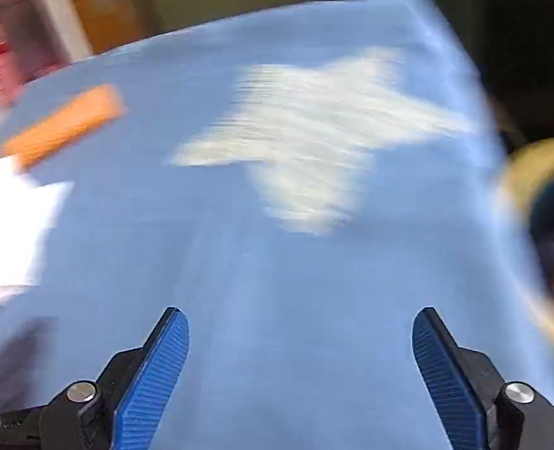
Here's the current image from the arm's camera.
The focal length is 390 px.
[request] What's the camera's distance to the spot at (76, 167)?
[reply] Close to 33.1 centimeters.
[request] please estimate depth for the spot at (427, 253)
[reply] That's 18.6 centimeters.
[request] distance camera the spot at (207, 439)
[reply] Around 15.0 centimeters.
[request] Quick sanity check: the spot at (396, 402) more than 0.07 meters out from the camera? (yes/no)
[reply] yes
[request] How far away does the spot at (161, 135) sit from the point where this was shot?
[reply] That's 32.5 centimeters.
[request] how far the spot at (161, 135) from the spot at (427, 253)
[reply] approx 24.3 centimeters
